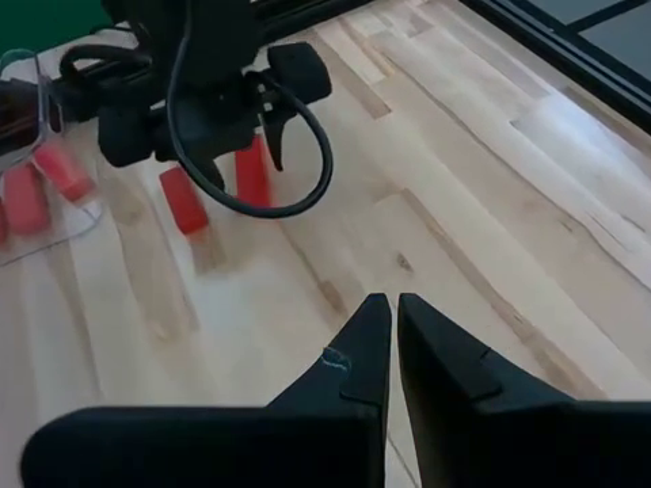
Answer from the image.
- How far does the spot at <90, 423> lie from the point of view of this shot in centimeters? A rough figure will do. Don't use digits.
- four centimetres
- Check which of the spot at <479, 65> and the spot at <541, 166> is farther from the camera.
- the spot at <479, 65>
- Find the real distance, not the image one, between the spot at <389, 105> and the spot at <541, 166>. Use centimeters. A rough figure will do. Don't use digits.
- seventeen centimetres
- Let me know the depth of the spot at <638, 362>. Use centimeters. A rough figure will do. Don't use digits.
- thirty centimetres
